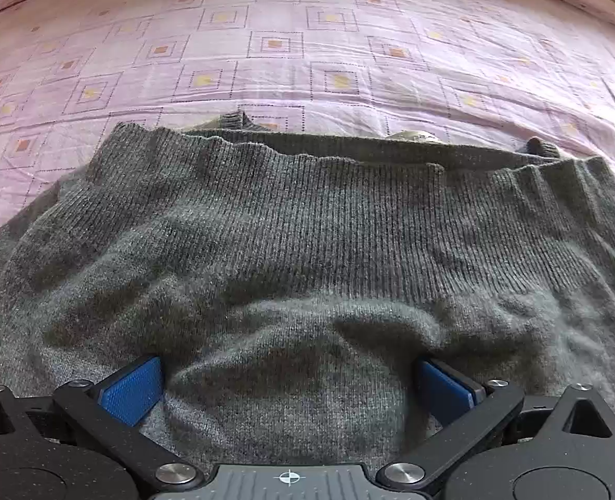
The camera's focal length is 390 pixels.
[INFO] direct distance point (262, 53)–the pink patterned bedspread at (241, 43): 2.0 centimetres
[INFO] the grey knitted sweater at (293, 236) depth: 15.3 centimetres
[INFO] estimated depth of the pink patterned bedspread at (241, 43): 22.7 centimetres
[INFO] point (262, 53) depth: 22.1 centimetres
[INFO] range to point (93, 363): 12.4 centimetres
